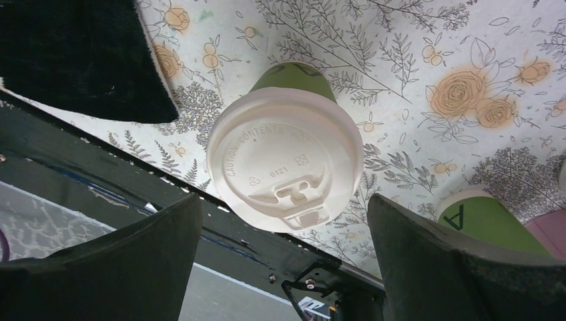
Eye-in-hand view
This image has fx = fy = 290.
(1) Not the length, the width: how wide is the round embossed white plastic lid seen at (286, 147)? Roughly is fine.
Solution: 9 centimeters.
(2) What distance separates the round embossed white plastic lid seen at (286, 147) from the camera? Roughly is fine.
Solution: 15 centimeters.
